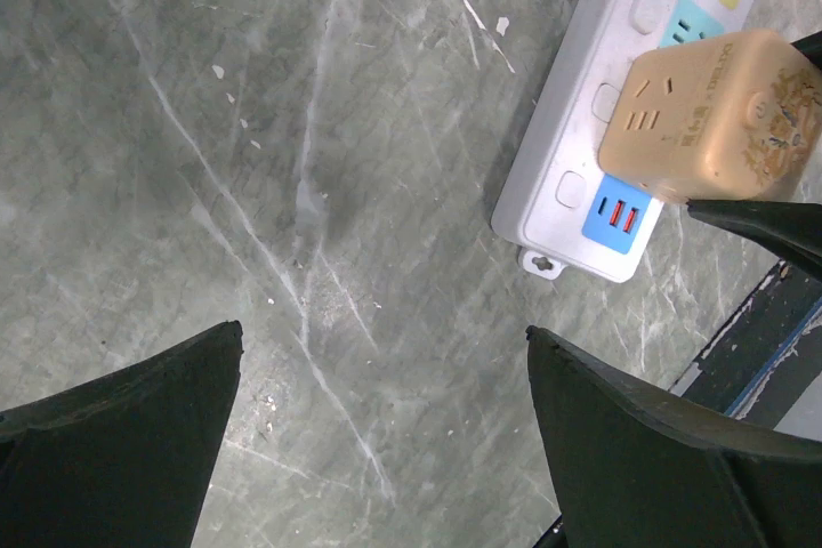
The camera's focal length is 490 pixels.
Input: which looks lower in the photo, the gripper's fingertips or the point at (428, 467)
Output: The point at (428, 467).
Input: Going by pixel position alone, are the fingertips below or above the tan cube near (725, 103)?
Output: Below.
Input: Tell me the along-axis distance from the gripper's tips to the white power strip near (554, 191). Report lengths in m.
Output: 0.091 m.
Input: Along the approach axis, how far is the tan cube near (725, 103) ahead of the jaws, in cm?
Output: 7.9 cm.
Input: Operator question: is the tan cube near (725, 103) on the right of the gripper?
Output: Yes.
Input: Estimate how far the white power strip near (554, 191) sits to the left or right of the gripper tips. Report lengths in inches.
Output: 2.9 in to the right.
